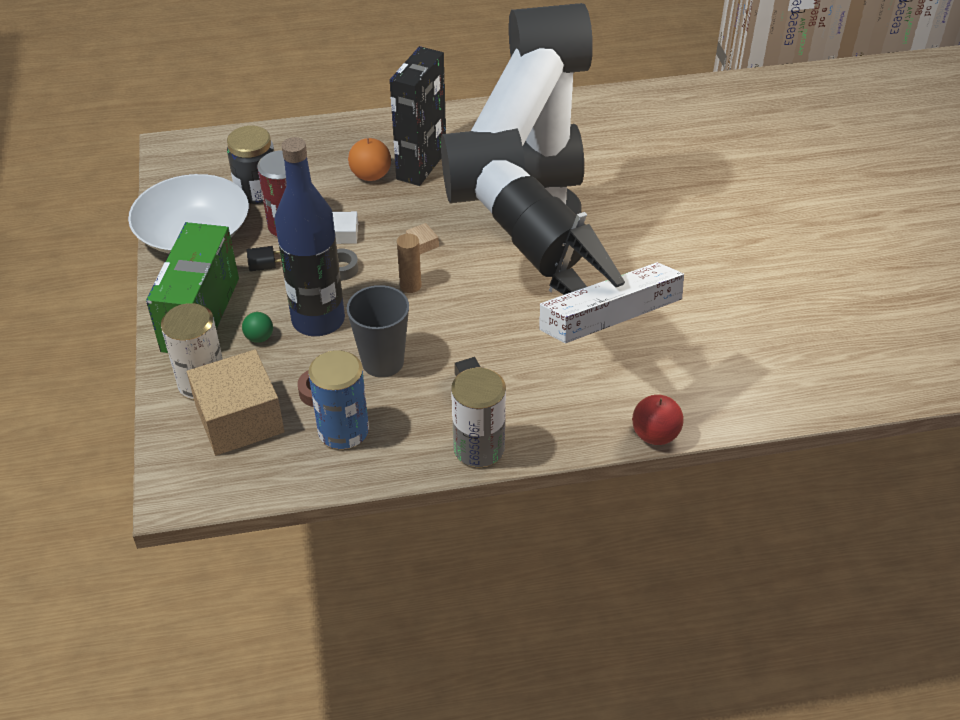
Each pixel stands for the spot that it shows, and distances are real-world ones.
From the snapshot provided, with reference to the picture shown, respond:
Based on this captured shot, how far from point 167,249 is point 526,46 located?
23.42 inches

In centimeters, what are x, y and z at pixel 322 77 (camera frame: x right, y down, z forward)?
(-43.1, -77.4, 331.9)

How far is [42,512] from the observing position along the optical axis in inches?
91.21

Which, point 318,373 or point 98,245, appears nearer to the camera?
point 318,373

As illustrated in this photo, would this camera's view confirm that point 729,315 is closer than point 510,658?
Yes

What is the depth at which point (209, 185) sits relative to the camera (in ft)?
6.147

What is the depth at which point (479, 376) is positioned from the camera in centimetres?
147.4

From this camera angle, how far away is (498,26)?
3494 millimetres

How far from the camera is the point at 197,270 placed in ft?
5.375

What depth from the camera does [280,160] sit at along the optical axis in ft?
5.804

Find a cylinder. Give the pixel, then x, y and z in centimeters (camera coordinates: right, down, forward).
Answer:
[409,263], at (-10.0, -13.6, 171.1)

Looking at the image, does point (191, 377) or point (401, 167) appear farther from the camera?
point (401, 167)

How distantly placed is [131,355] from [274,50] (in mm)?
1196

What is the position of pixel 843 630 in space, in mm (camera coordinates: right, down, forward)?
(641, 477, 2135)

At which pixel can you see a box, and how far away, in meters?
(418, 114), 1.828 meters

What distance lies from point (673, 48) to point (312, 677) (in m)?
2.120

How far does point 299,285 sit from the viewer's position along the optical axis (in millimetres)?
1624

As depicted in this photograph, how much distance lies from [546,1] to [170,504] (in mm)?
2500

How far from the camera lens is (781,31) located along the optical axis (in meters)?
2.353
